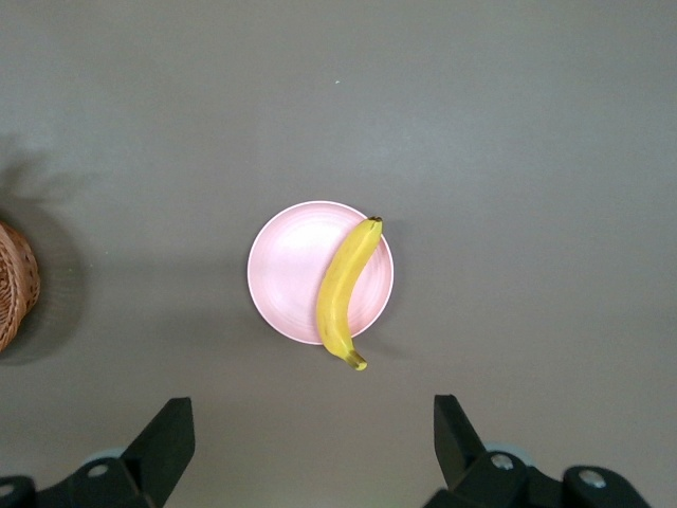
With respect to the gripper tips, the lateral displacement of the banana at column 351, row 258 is 3 cm to the right.
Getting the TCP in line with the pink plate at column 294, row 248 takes 5 cm to the left and 2 cm up.
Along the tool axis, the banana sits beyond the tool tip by 36 cm.
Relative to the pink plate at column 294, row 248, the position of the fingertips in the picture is lower.
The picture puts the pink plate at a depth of 56 cm.
